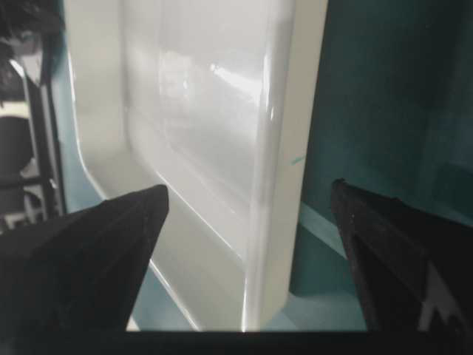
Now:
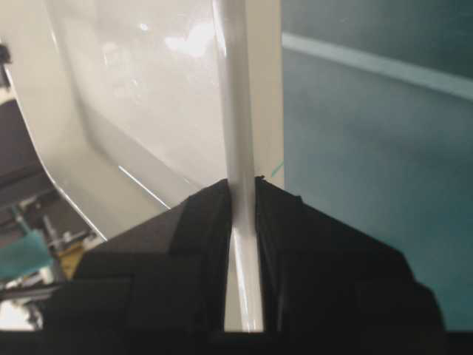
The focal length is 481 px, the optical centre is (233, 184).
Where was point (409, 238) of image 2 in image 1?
out of view
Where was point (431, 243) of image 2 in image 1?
out of view
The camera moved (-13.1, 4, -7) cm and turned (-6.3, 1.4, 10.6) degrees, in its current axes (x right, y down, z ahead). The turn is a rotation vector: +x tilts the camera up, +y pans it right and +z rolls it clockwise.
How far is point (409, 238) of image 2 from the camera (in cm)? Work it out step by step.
Same point in image 1: out of view, so can't triangulate
Depth ~ 39.5 cm
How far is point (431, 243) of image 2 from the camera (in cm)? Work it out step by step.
Same point in image 1: out of view, so can't triangulate
Depth ~ 37.7 cm
